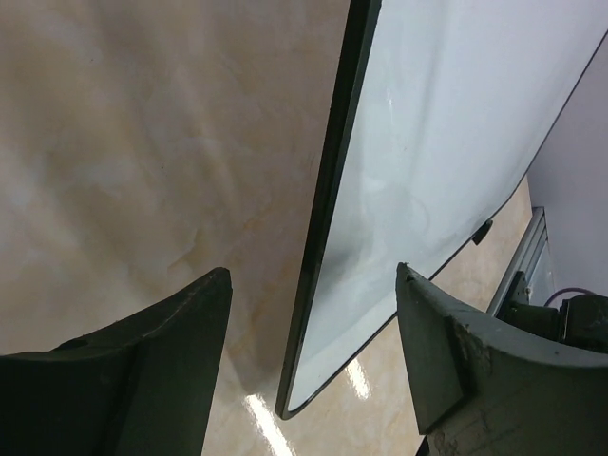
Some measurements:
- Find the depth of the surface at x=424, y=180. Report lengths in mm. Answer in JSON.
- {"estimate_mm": 180}
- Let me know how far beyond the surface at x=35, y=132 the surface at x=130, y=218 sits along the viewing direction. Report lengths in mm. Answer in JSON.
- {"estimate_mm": 27}
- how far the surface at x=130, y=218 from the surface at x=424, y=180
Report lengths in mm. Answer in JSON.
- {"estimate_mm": 140}
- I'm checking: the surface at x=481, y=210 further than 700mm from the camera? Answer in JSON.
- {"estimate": false}
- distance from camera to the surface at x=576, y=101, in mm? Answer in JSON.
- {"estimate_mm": 625}
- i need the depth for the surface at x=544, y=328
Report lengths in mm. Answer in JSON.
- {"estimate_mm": 513}
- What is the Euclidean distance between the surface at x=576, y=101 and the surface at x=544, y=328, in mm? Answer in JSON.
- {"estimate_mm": 394}
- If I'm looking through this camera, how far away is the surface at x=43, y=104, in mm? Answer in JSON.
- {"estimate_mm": 147}
